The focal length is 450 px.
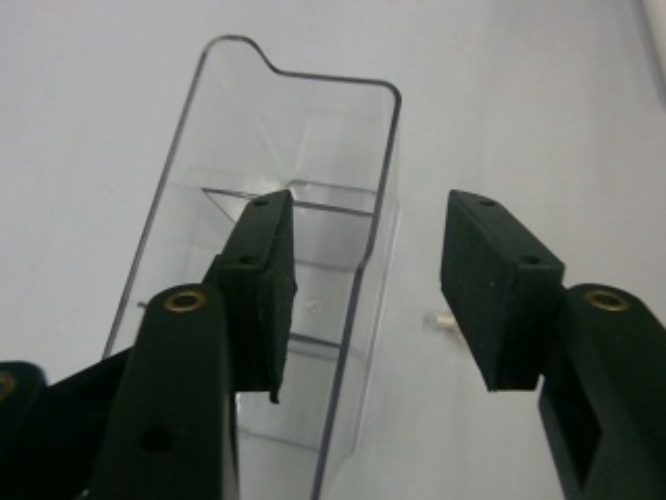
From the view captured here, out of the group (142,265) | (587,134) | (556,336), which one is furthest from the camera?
(587,134)

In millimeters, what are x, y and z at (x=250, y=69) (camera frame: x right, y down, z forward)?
(-27, -59, 147)

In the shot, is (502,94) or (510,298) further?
(502,94)

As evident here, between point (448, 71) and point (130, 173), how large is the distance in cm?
18.3

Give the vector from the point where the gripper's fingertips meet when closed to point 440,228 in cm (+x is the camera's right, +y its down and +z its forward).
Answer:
(4.1, -1.3, 10.8)

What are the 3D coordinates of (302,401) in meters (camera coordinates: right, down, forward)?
(-0.014, 0.069, 0.206)

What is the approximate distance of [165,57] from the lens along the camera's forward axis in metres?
0.272

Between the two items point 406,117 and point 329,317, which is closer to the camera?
point 329,317

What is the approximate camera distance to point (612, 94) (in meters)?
0.225

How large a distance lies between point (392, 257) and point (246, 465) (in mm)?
116

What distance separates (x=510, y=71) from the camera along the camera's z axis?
23.6cm

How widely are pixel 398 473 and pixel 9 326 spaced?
21.0cm

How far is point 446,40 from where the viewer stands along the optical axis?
247mm

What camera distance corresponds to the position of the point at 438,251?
216 millimetres

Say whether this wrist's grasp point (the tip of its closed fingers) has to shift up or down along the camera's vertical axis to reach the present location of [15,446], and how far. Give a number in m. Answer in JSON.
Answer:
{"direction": "down", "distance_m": 0.021}

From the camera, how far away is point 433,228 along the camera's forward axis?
0.720 feet

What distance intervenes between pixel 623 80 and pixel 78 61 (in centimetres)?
31.2

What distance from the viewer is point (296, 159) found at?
240mm

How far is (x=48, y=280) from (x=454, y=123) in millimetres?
229

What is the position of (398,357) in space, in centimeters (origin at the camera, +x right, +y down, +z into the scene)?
(3.0, 4.9, 20.5)

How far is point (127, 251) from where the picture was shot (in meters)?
0.239

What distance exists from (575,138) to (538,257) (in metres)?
0.178

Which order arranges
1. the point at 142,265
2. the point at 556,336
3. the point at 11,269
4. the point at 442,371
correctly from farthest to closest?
the point at 11,269, the point at 442,371, the point at 142,265, the point at 556,336

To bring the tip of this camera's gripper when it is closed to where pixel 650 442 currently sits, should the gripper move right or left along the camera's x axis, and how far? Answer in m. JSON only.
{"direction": "right", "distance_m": 0.023}

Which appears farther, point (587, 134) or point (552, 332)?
point (587, 134)

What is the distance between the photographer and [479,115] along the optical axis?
23.2cm

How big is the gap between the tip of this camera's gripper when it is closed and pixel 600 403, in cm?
6.1
